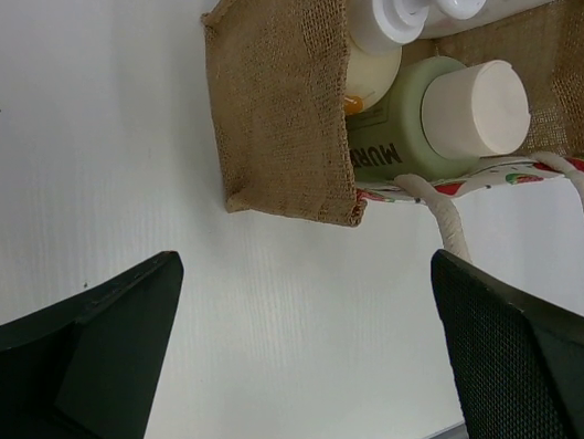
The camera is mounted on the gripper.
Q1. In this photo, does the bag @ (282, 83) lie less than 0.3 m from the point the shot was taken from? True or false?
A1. true

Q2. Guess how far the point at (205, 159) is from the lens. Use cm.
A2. The camera is 30.7 cm from the point at (205, 159).

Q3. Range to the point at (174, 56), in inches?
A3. That's 11.6 in.

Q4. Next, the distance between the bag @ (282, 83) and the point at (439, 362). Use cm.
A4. roughly 32.1 cm

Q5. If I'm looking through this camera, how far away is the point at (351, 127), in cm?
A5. Looks like 26.5 cm.

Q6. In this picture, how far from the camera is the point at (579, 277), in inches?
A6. Close to 20.0 in.

